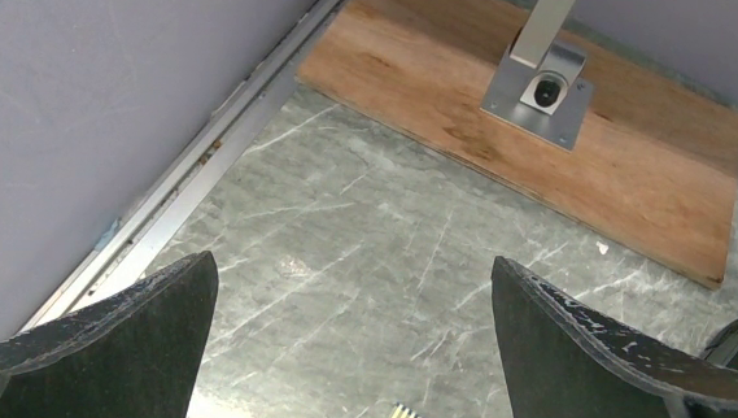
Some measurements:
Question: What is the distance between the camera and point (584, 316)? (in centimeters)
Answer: 10.1

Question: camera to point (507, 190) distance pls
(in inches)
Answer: 20.6

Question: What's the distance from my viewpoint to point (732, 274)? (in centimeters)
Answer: 52.1

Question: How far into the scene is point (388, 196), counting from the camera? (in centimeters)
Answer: 50.0

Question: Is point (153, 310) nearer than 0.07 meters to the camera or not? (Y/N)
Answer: N

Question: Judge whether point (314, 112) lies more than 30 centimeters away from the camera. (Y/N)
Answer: Y

